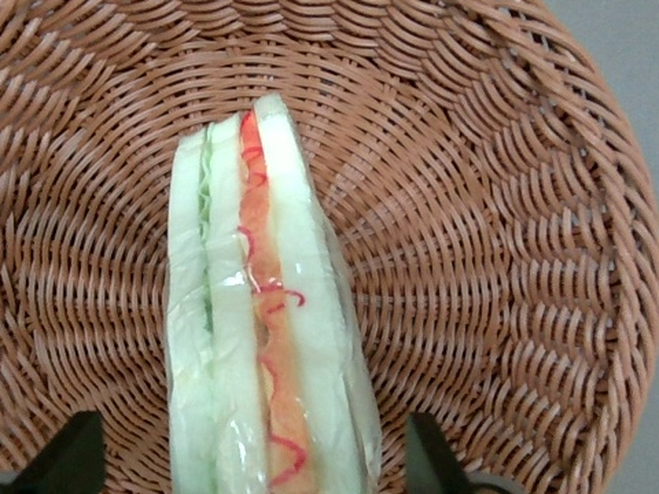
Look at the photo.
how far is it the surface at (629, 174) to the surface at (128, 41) approximately 7.3 inches
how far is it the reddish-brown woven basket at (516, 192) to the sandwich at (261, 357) approximately 5.1 inches
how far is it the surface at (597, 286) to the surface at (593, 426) approximately 2.0 inches
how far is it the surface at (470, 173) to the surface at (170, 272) approximately 5.1 inches
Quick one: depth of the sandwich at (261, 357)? approximately 5.4 inches
